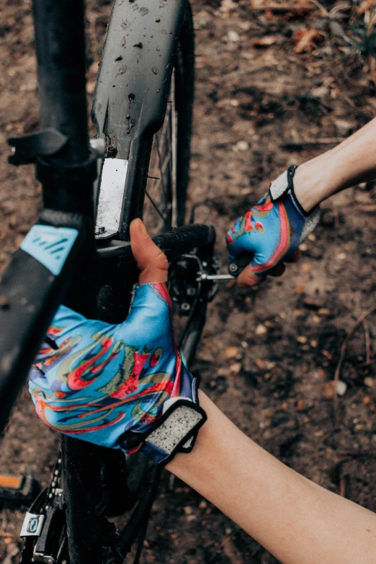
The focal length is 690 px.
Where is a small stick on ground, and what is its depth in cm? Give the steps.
Pixel: (343, 356)
Endpoints: (334, 423), (373, 305)
Apparent span = √((373 − 334)² + (423 − 305)²) = 124 px
True span ≈ 16.9 cm
Distance = focal length × true span ÷ apparent span = 690 × 16.9 ÷ 124 = 94.0 cm
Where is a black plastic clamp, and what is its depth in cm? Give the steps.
Pixel: (35, 146)
Endpoints: (8, 158), (67, 137)
Apparent span = √((67 − 8)² + (158 − 137)²) = 63 px
True span ≈ 3.7 cm
Distance = focal length × true span ÷ apparent span = 690 × 3.7 ÷ 63 = 40.5 cm
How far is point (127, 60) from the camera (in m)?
0.633
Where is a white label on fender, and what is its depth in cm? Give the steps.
Pixel: (112, 193)
Endpoints: (106, 230), (116, 158)
Apparent span = √((116 − 106)² + (230 − 158)²) = 73 px
True span ≈ 6.4 cm
Distance = focal length × true span ÷ apparent span = 690 × 6.4 ÷ 73 = 60.5 cm
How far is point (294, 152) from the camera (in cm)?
112.0
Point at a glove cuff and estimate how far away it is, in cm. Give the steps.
Pixel: (168, 432)
Endpoints: (128, 451), (204, 411)
Apparent span = √((204 − 128)² + (451 − 411)²) = 86 px
True span ≈ 6.7 cm
Distance = focal length × true span ÷ apparent span = 690 × 6.7 ÷ 86 = 53.8 cm
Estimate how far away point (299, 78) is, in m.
1.206
